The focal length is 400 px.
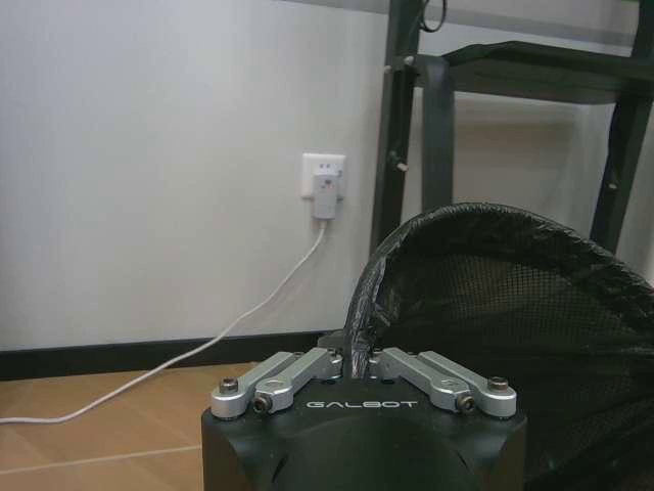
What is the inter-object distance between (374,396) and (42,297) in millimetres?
778

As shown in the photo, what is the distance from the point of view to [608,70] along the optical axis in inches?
21.16

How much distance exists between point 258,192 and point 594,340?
0.61m

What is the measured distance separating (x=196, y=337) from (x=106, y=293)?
18.6cm

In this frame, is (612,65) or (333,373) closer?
(333,373)

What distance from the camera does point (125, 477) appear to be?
21.53 inches

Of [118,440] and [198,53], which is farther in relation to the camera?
[198,53]

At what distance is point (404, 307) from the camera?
0.814 ft

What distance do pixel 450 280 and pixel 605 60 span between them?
0.47 metres

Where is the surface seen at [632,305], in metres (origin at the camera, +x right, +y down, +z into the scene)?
(0.188, 0.033, 0.246)

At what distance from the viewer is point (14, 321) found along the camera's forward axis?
0.71m

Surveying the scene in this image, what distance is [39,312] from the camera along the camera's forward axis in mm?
720

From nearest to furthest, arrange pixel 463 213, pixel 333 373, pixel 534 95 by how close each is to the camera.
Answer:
pixel 333 373 → pixel 463 213 → pixel 534 95

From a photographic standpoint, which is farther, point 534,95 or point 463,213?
point 534,95

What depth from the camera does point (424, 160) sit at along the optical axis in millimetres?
537

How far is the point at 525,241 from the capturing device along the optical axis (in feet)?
0.83

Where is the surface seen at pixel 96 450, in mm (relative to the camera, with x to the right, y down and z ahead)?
(-342, 294, 589)

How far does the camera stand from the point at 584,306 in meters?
0.26

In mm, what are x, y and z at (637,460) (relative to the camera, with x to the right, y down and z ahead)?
(177, 119, 228)

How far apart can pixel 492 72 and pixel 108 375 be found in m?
0.84

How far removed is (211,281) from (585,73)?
0.69 m

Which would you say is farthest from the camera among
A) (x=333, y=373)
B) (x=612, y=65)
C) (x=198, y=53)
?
(x=198, y=53)

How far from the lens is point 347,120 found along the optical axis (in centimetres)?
76.0
